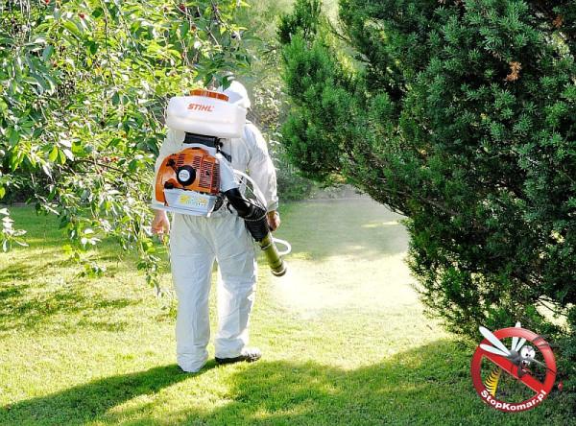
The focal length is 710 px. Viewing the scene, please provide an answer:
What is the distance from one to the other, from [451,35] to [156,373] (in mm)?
2600

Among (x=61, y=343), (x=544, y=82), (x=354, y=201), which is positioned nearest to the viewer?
(x=544, y=82)

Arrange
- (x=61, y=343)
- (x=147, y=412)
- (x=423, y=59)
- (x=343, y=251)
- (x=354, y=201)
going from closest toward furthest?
(x=423, y=59) < (x=147, y=412) < (x=61, y=343) < (x=343, y=251) < (x=354, y=201)

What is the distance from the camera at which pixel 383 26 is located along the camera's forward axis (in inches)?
130

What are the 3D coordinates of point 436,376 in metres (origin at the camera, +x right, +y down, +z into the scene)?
(0.84, 0.93, 4.03)

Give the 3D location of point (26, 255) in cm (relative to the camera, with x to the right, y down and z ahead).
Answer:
(-310, 51, 840)

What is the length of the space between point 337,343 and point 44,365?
1.88 metres

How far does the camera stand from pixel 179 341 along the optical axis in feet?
13.5

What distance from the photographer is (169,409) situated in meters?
3.63

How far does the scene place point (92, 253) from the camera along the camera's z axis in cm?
840

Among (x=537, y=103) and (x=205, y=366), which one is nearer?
(x=537, y=103)

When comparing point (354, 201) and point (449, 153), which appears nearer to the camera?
point (449, 153)

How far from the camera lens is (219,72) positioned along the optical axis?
2.74 meters

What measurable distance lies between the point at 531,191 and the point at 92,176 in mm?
2951

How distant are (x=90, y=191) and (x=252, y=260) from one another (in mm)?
1068

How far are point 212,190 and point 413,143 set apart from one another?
40.6 inches

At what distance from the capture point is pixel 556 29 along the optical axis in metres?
2.71

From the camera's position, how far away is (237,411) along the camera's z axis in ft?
11.8

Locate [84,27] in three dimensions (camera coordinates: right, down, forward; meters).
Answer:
(-0.74, -0.68, 2.58)

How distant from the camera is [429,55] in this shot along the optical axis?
2.93 metres

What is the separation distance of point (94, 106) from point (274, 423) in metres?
2.10

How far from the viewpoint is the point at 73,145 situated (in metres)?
3.80
